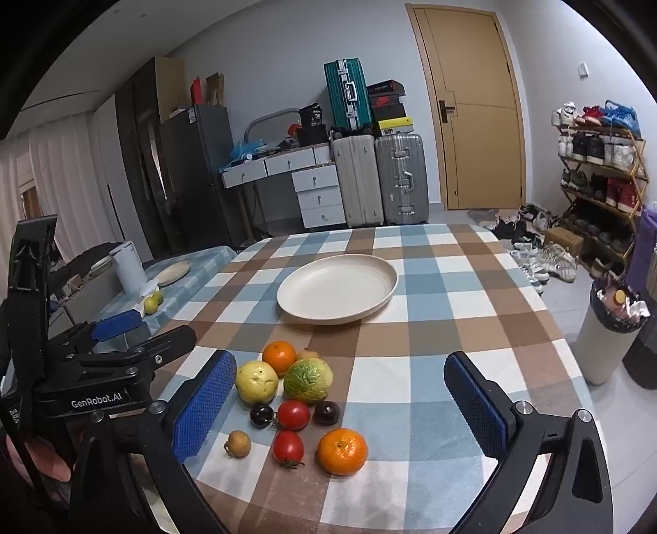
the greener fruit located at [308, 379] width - 4 centimeters
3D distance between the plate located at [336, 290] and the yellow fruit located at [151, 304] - 66 centimeters
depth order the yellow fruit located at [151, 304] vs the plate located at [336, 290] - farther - the yellow fruit
